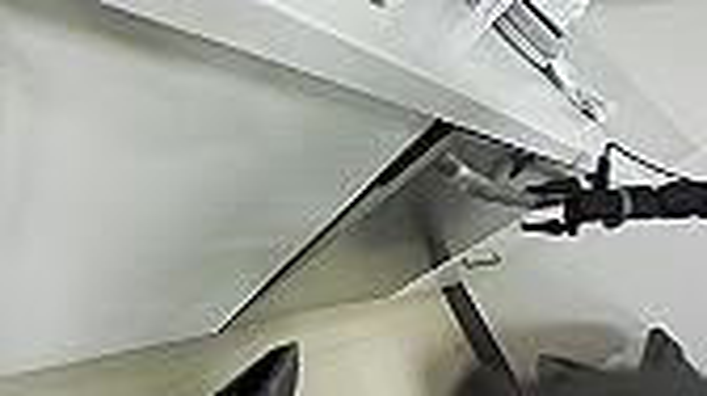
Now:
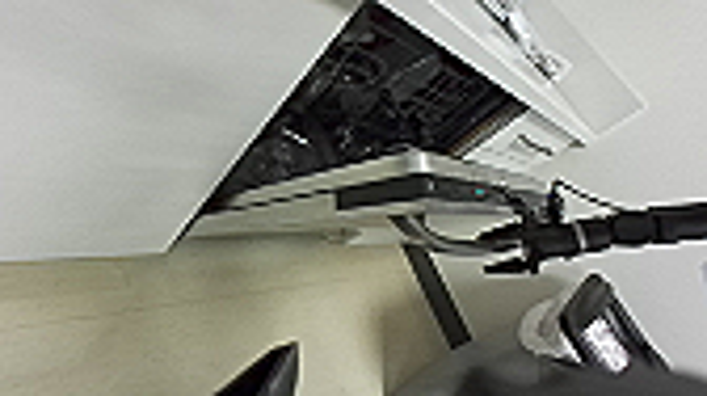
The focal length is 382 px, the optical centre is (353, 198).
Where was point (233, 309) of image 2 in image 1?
hidden
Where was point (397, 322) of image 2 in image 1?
[442, 372]
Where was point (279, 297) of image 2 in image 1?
[326, 359]
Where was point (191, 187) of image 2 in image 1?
[249, 280]
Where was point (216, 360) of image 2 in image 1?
out of view
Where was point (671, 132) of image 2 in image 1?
out of view
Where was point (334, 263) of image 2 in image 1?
[376, 314]
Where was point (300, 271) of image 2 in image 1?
[344, 327]
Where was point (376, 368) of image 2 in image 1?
out of view
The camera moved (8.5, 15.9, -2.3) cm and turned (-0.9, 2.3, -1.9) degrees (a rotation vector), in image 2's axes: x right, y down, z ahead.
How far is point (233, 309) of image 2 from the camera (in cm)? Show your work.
Same point in image 1: hidden, so can't triangulate
Estimated depth ≈ 106.0 cm
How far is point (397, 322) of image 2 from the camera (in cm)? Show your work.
Same point in image 1: (442, 372)
Lens distortion: small
Corrected for the turn = (442, 372) rotated by (0.9, -2.3, 1.9) degrees = (420, 366)
Disparity in y = 366 − 322 = 44 px
Pixels from centre = 366 − 198 = 168 px
Depth = (focal length × move down − pixels from centre × move ahead) / disparity = (382 × 15.9 − 168 × (-2.3)) / 44 = (6073.8 − (-386.4)) / 44 = 6460.2 / 44 = 146.8 cm
